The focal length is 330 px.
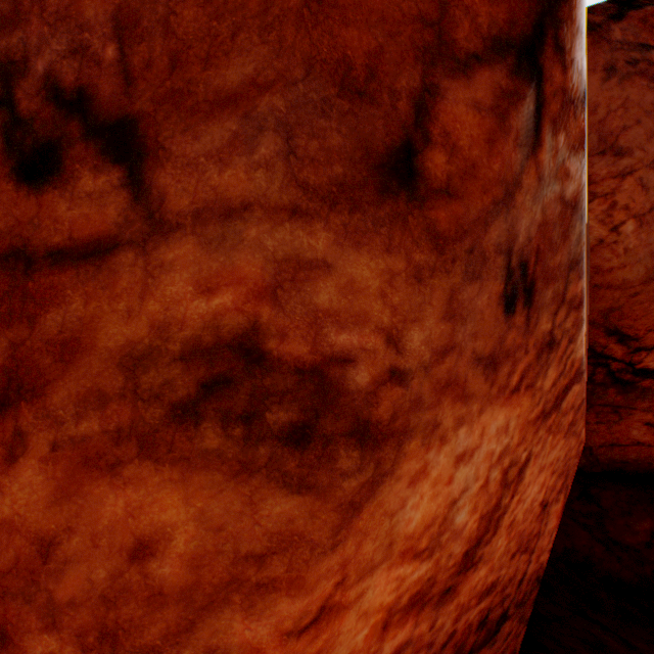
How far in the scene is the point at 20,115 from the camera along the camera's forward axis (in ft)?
4.07

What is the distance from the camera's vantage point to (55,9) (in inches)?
47.7

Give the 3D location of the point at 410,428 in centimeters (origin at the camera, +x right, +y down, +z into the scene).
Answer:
(42, 51, 165)

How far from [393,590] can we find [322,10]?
2900 mm

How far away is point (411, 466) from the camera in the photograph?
1750 millimetres

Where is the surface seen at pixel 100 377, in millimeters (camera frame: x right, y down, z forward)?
(-883, 197, 1275)

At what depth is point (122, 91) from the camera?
121cm

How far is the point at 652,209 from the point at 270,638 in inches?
349

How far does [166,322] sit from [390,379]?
97 cm

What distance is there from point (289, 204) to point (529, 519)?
3.84m

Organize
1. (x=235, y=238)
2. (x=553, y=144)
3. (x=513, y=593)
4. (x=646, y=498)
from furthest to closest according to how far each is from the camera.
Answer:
(x=646, y=498) > (x=513, y=593) > (x=553, y=144) > (x=235, y=238)

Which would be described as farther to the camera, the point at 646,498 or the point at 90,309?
the point at 646,498

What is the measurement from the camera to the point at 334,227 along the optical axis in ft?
4.28

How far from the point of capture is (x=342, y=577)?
1643 millimetres

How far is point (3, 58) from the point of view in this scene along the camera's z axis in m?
1.23

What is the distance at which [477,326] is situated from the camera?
1.78 metres

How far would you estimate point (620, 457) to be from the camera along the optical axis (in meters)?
8.15

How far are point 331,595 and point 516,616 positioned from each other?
138 inches

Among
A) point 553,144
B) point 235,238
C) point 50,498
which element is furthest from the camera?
point 553,144

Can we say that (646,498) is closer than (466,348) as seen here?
No

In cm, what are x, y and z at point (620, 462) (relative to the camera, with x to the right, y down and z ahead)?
(736, 339, 820)

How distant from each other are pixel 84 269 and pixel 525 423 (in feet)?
9.74

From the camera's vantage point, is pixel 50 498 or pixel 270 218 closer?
pixel 270 218
